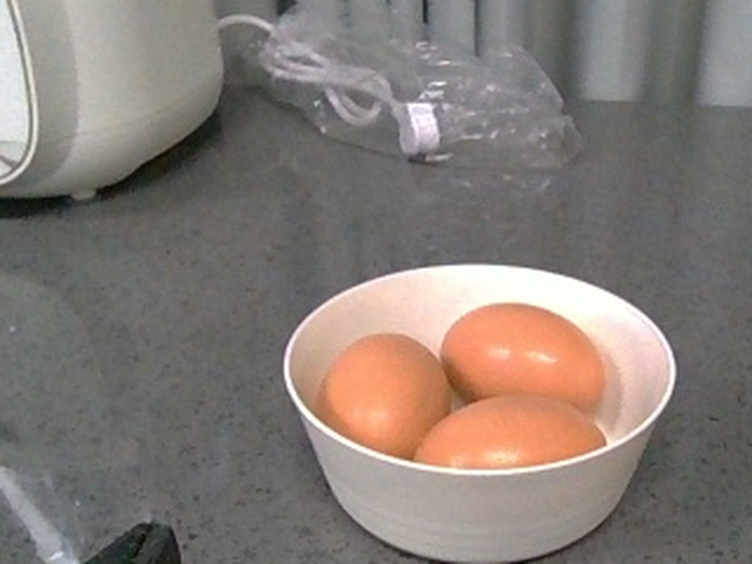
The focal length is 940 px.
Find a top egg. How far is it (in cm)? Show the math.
Location: (504, 346)
Edges: (443, 346), (602, 362)
Size in pixels = √((602 - 443)² + (362 - 346)²) = 160 px
Real size ≈ 5.3 cm
Depth = focal length × real size / size in pixels = 940 × 5.3 / 160 = 31.1 cm
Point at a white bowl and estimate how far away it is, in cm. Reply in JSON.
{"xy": [431, 511], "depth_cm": 25.3}
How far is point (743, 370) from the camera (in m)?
0.370
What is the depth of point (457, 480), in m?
0.239
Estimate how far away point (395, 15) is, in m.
0.645
